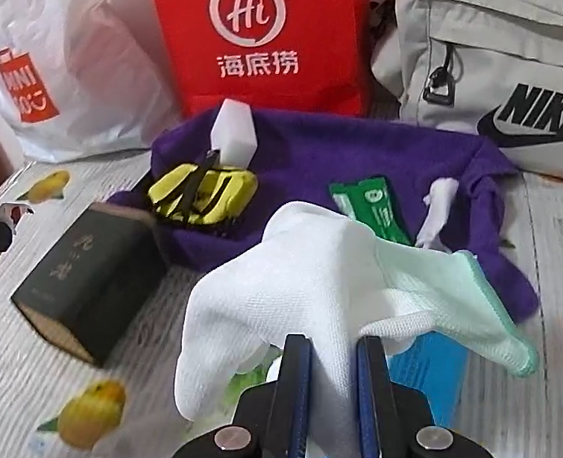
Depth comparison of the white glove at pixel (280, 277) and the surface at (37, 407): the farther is the surface at (37, 407).
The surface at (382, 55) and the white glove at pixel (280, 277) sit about 41.4 centimetres from each other.
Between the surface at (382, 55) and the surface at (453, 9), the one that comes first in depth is the surface at (453, 9).
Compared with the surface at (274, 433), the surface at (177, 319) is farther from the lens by 28.5 centimetres.
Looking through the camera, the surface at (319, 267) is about 13.3 centimetres away.
